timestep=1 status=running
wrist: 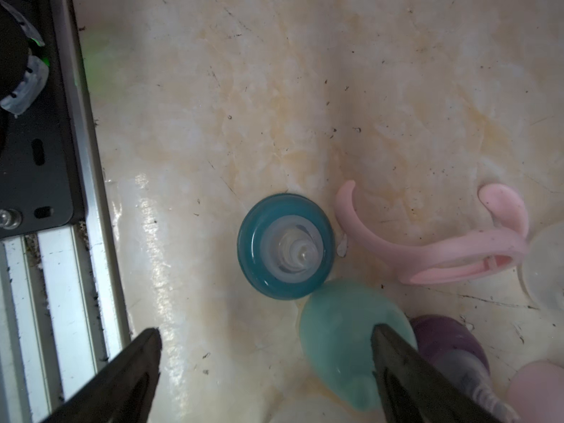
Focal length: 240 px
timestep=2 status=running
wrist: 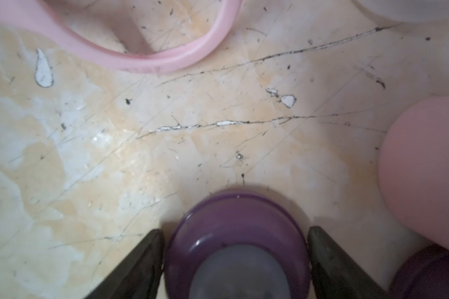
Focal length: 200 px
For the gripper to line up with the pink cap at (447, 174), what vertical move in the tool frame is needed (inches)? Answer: 1.7 inches up
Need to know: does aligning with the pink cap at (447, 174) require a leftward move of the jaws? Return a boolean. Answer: false
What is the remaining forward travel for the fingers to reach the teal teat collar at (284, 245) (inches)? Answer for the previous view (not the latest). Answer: about 2.3 inches
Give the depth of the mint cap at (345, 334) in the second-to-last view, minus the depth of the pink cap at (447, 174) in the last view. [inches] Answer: 2.4 inches
